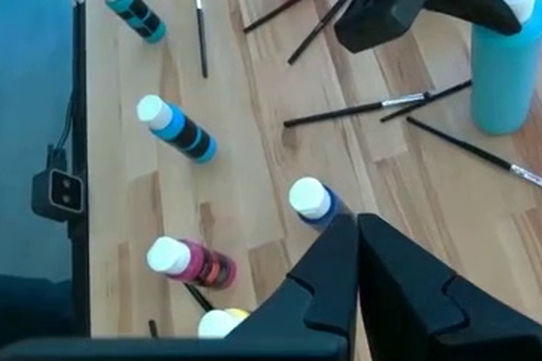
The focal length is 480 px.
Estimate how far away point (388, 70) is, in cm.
49.3
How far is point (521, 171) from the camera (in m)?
0.412
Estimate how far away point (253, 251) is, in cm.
46.4
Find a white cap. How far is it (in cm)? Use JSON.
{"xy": [309, 195], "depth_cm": 36.2}
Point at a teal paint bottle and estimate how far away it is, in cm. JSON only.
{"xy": [507, 54], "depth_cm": 31.8}
